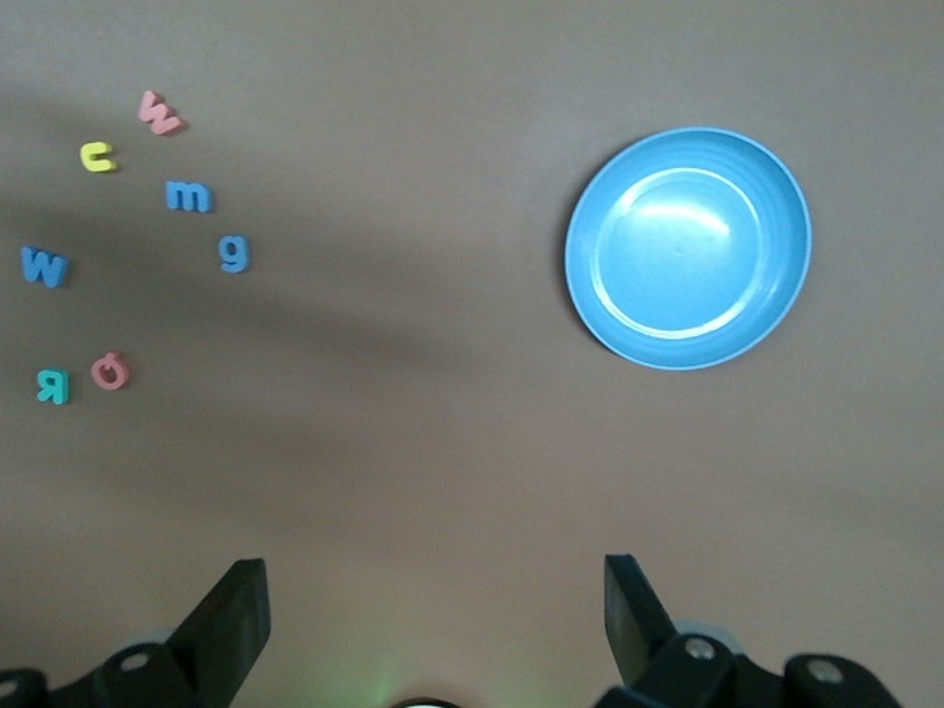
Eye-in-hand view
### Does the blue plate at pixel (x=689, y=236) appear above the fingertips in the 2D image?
Yes.

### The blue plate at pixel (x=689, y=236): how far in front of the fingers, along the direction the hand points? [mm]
Approx. 330 millimeters.

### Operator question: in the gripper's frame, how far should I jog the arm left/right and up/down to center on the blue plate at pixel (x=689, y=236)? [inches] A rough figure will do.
Right by 8 inches, up by 5 inches.

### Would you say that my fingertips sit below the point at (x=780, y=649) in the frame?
No.

